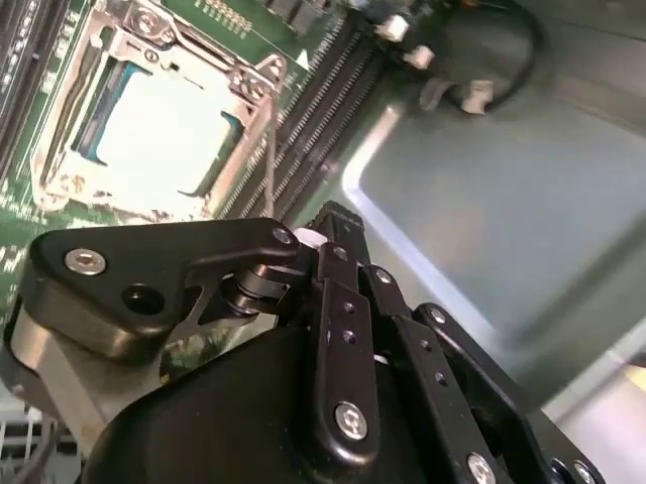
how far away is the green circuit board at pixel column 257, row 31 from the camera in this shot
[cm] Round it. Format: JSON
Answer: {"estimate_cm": 16}
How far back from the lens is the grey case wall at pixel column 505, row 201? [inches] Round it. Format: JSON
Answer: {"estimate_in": 6}
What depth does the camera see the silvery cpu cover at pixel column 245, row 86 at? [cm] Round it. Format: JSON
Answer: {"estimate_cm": 17}
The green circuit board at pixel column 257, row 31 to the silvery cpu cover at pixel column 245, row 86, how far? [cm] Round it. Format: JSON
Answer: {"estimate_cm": 2}
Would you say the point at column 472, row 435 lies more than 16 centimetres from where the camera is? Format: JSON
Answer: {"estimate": false}
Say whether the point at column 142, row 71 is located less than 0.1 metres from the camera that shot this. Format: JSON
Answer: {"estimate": false}
